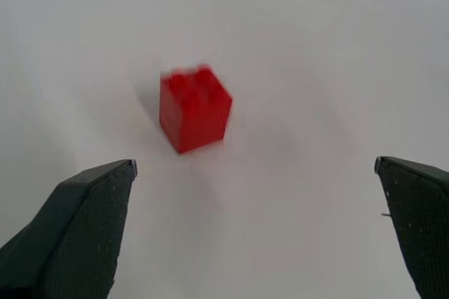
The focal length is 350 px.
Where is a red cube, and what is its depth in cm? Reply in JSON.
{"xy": [193, 108], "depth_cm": 17.3}
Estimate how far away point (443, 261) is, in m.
0.071
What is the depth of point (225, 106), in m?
0.184
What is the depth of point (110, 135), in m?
0.190
